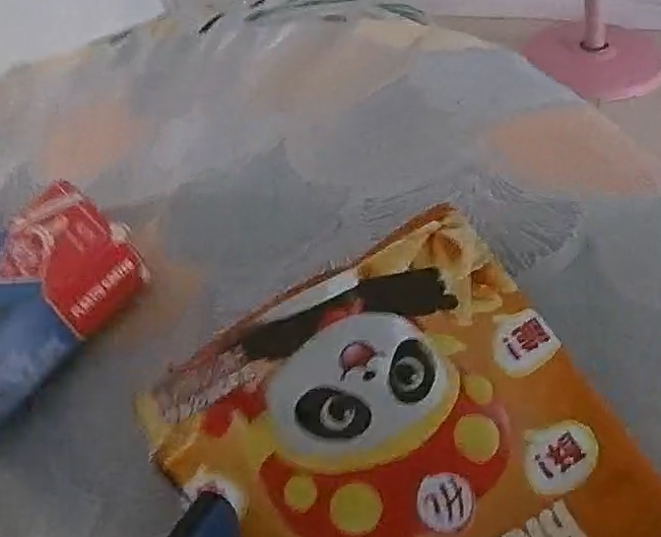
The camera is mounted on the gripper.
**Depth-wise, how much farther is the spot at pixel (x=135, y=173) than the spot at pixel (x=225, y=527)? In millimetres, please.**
by 110 mm

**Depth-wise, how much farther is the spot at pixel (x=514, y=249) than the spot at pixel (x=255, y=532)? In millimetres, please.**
by 31 mm

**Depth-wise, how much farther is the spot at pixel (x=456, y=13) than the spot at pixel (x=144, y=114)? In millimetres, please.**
by 1496 mm

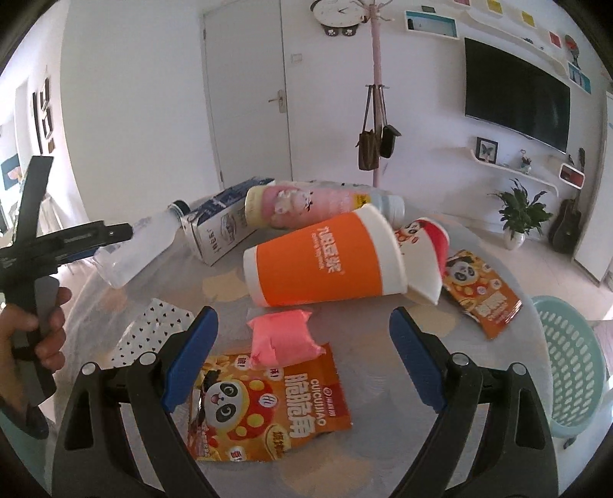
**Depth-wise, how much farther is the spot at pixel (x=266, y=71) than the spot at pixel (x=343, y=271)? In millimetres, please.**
by 1314 mm

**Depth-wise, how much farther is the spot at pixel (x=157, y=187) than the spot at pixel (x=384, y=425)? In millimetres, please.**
by 1409 mm

